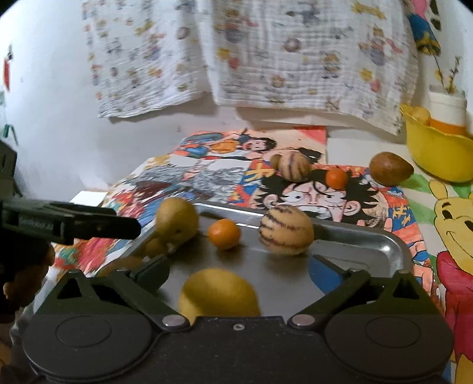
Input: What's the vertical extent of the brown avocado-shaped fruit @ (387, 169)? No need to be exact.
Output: 5 centimetres
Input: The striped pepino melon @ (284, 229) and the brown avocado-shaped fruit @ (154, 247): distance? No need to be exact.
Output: 14 centimetres
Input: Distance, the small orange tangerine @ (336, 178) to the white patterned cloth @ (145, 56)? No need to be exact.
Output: 60 centimetres
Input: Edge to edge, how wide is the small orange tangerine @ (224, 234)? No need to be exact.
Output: 3 centimetres
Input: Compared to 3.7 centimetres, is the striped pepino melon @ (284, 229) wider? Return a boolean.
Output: true
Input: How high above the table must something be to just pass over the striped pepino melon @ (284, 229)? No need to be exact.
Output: 5 centimetres
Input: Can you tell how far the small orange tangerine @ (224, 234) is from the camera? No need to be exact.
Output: 23 centimetres
